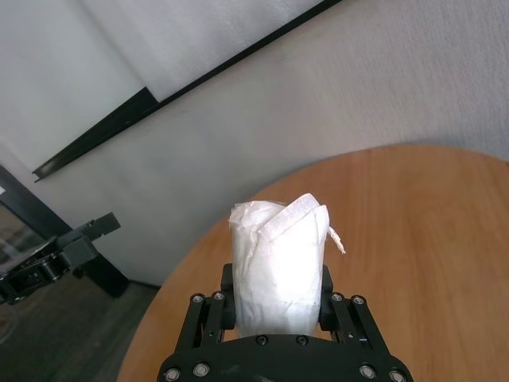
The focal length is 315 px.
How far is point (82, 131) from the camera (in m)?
1.04
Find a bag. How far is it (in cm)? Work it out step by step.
Location: (278, 263)
Endpoints: (232, 268), (322, 263)
Apparent size = √((322 − 232)² + (268 − 263)²) = 90 px
Actual size ≈ 4.0 cm
Distance = focal length × actual size / apparent size = 315 × 4.0 / 90 = 14.0 cm
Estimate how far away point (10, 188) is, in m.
1.84
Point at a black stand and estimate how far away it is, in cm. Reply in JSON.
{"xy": [55, 255], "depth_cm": 28.6}
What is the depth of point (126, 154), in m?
1.01
